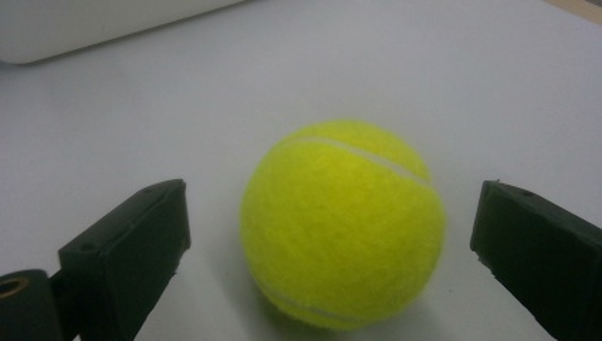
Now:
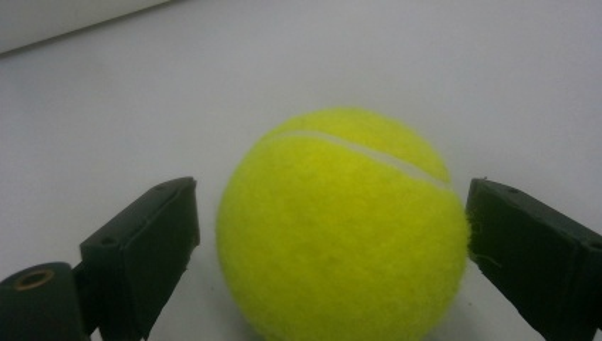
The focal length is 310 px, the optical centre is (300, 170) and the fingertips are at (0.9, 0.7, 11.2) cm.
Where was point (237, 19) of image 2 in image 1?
[249, 35]
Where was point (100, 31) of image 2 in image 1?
[123, 44]
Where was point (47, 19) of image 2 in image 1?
[79, 32]
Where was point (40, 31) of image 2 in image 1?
[71, 43]
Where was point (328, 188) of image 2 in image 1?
[335, 181]
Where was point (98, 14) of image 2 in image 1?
[124, 29]
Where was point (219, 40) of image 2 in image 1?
[232, 54]
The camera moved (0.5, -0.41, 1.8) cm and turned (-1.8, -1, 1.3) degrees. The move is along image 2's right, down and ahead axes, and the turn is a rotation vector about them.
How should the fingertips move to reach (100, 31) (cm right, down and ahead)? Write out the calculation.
Match in image 1: (123, 44)
Lens distortion: small
With the camera's turn undone = (123, 44) rotated by (1.8, 1, -1.3) degrees = (125, 38)
Disparity in x = 125 - 100 = 25 px
Pixels from centre = 125 - 300 = -175 px
Depth = (focal length * move right - pixels from centre * move ahead) / disparity = (310 * 0.5 - (-175) * 1.8) / 25 = (155 - (-315)) / 25 = 470 / 25 = 18.8 cm
Right of the camera ≈ -12.3 cm
Down from the camera ≈ -8.5 cm
Offset = (right, down, depth) - fingertips = (-12.3, -8.5, 18.8) - (0.9, 0.7, 11.2) = (-13.2, -9.2, 7.6) cm
Would closing now pinch that exact spot? no
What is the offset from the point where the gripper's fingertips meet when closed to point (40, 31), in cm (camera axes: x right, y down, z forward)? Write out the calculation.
Match in image 1: (71, 43)
Lens distortion: small
With the camera's turn undone = (71, 43) rotated by (1.8, 1, -1.3) degrees = (73, 38)
Disparity in x = 73 - 40 = 33 px
Pixels from centre = 73 - 300 = -227 px
Depth = (focal length * move right - pixels from centre * move ahead) / disparity = (310 * 0.5 - (-227) * 1.8) / 33 = (155 - (-408.6)) / 33 = 563.6 / 33 = 17.1 cm
Right of the camera ≈ -14.5 cm
Down from the camera ≈ -7.7 cm
Offset = (right, down, depth) - fingertips = (-14.5, -7.7, 17.1) - (0.9, 0.7, 11.2) = (-15.4, -8.4, 5.9) cm
Would closing now pinch that exact spot? no
